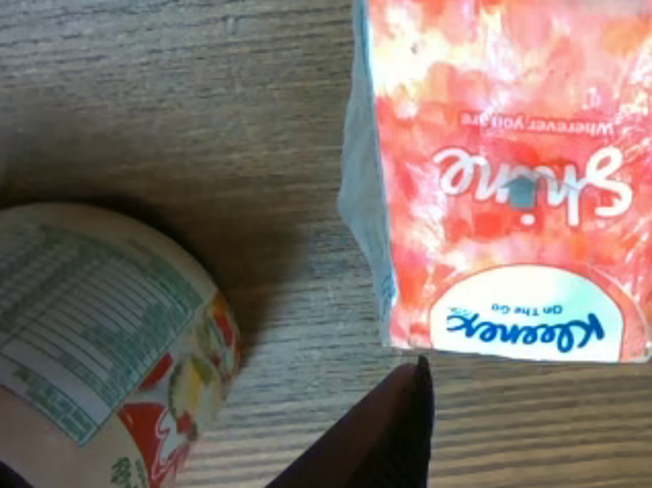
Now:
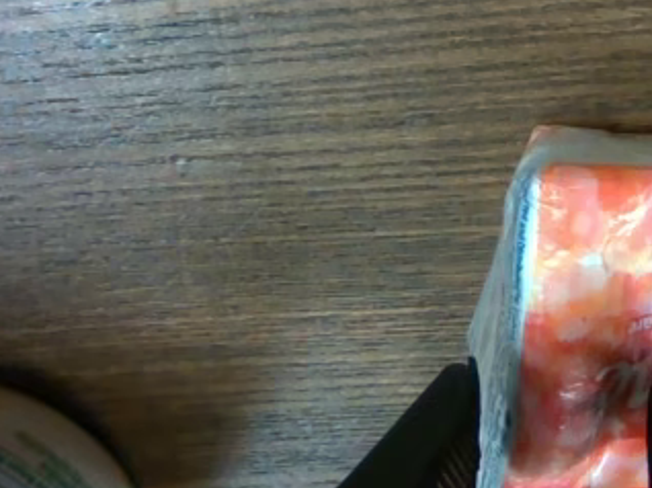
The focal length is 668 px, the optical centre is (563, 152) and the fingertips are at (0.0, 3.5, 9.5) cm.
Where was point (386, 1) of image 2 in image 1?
out of view
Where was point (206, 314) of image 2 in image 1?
[262, 149]
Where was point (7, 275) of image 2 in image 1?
[104, 121]
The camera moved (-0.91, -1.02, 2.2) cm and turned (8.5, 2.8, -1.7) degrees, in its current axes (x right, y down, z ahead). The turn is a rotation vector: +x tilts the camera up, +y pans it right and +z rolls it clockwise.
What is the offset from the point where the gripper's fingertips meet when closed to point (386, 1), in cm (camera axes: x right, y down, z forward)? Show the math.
Match in image 1: out of view, so can't triangulate
Depth ≈ 10.2 cm
Right of the camera = (x − centre x) × depth / focal length = (386 − 563) × 10.2 / 668 = -2.7 cm
Down from the camera = (y − centre y) × depth / focal length = (1 − 152) × 10.2 / 668 = -2.3 cm
From the fingertips = (right, down, depth) − fingertips = (-2.7, -2.3, 10.2) − (0.0, 3.5, 9.5) = (-2.7, -5.8, 0.7) cm
Would the fingertips close on that exact spot? no
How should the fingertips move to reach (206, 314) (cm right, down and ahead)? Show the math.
Match in image 1: (262, 149)
Lens distortion: small
With the camera's turn undone = (262, 149) rotated by (-8.5, -2.8, 1.7) degrees = (217, 240)
Disparity in y = 240 − 314 = -74 px
Pixels from centre = 240 − 152 = 88 px
Depth = (focal length × move down − pixels from centre × move ahead) / disparity = (668 × (-1.02) − 88 × 2.2) / (-74) = (-681.36 − 193.6) / (-74) = -874.96 / (-74) = 11.8 cm
Right of the camera = (x − centre x) × depth / focal length = (206 − 563) × 11.8 / 668 = -6.3 cm
Down from the camera = (y − centre y) × depth / focal length = (314 − 152) × 11.8 / 668 = 2.9 cm
From the fingertips = (right, down, depth) − fingertips = (-6.3, 2.9, 11.8) − (0.0, 3.5, 9.5) = (-6.3, -0.6, 2.3) cm
Would the fingertips close on that exact spot? no
